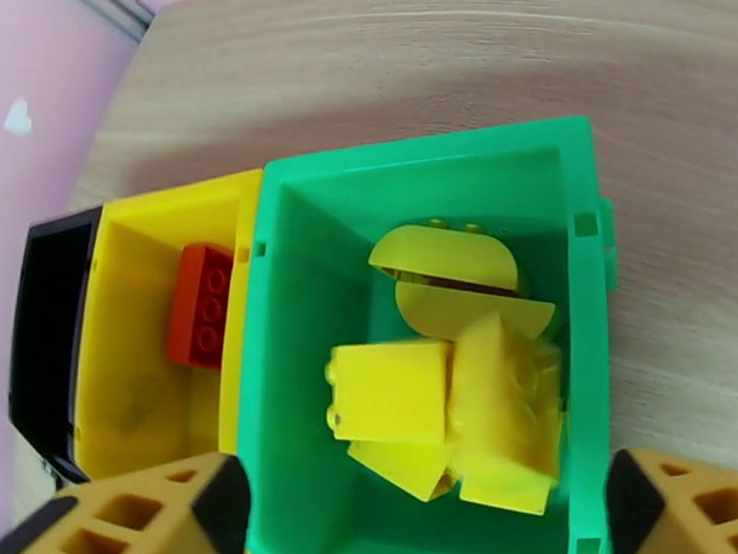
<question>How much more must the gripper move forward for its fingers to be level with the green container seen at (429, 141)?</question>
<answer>roughly 4.0 inches</answer>
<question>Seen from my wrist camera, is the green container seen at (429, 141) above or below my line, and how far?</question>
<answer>up: 1.4 inches</answer>
